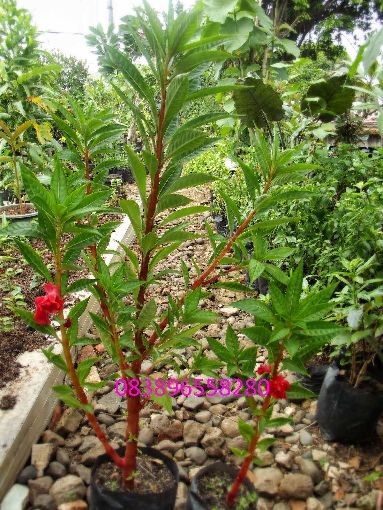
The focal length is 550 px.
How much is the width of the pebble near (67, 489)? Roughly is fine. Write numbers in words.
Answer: five centimetres
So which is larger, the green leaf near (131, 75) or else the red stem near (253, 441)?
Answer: the red stem
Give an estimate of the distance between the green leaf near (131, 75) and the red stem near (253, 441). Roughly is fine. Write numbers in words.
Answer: fifty-nine centimetres
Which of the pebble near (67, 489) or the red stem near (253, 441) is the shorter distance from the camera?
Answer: the red stem
